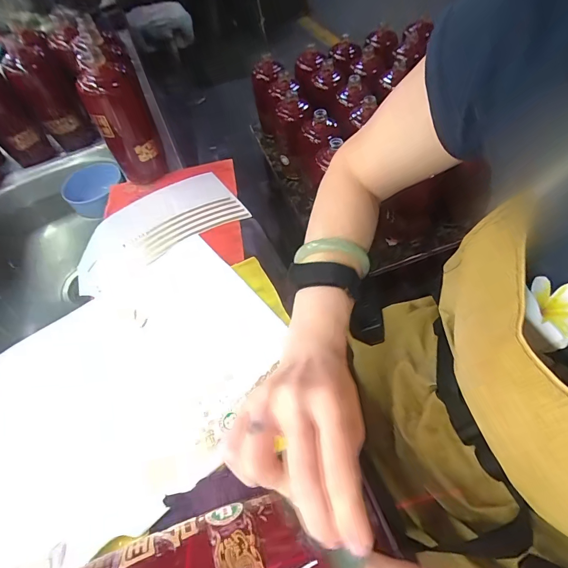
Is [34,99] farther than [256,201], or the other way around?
[256,201]

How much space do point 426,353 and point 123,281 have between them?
0.396 m

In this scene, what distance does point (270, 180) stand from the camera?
1204mm

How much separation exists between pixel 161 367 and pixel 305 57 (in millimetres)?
829

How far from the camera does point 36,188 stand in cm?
68.4

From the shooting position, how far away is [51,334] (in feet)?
1.469

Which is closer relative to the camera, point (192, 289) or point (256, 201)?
point (192, 289)

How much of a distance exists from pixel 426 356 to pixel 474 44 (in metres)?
0.299

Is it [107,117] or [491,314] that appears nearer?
[491,314]

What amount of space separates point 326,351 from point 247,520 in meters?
0.128

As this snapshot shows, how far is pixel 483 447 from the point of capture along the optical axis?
311 millimetres

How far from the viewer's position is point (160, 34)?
74.00 inches

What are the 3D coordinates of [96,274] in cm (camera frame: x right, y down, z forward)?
(-26.5, -1.4, 49.4)

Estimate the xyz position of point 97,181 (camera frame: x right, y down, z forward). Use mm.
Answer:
(-364, -201, 683)

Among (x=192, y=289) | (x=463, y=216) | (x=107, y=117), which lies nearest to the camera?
(x=192, y=289)

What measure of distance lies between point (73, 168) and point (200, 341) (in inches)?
20.70

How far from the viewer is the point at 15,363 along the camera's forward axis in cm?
42.8

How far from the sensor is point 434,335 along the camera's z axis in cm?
40.8

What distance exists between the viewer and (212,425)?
35.7 centimetres

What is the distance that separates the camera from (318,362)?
0.262m

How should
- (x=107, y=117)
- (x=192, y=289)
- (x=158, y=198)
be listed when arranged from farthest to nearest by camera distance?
(x=158, y=198), (x=107, y=117), (x=192, y=289)

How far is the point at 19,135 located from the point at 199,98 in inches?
77.61

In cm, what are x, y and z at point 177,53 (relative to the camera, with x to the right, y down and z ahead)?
(-63.0, -136.0, 205.3)
